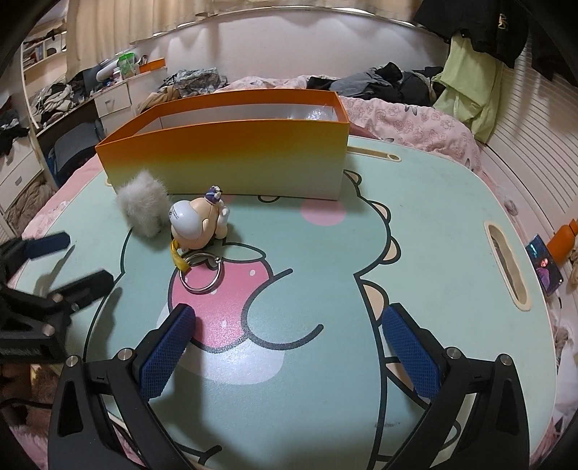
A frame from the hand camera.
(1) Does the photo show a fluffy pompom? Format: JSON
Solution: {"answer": true}
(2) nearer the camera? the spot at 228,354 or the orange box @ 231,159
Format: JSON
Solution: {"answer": "spot at 228,354"}
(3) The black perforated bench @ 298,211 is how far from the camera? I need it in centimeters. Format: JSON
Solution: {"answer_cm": null}
